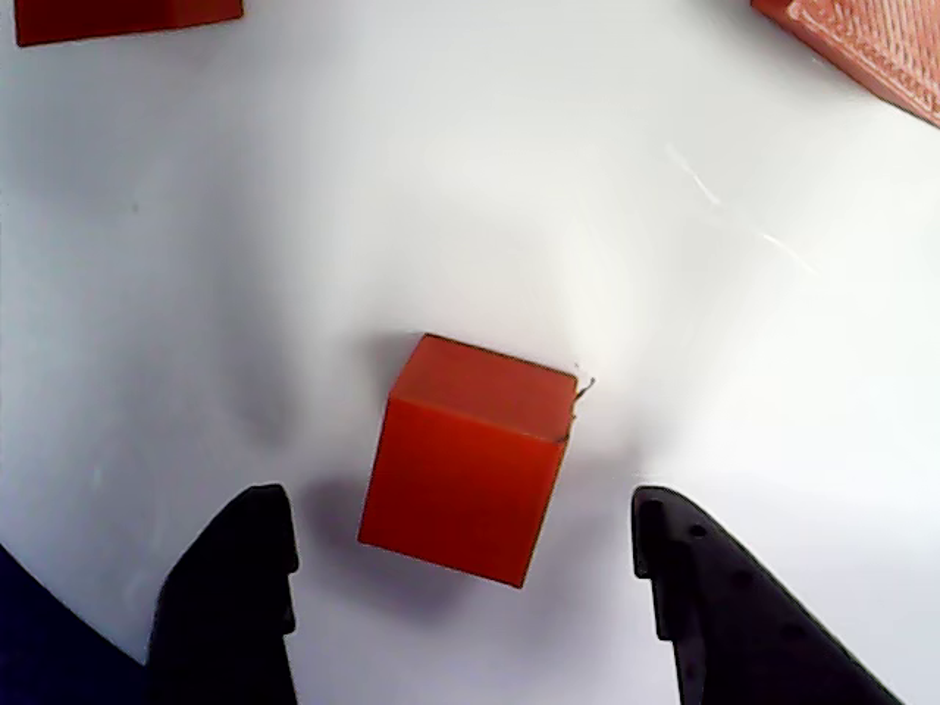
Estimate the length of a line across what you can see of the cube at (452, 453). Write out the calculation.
Actual size ≈ 1.9 cm
Edge pixels: (383, 434), (553, 483)
Size in the image = sqrt((553 - 383)^2 + (483 - 434)^2) = 177 px
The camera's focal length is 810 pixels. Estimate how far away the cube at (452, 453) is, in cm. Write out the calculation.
Distance from the camera = focal length * actual size / size in the image = 810 * 1.9 / 177 = 8.7 cm
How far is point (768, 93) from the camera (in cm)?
8.9
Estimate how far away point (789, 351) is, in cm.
9.9
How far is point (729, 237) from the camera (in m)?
0.095
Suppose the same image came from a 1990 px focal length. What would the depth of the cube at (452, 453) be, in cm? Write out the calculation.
Distance from the camera = focal length * actual size / size in the image = 1990 * 1.9 / 177 = 21.4 cm
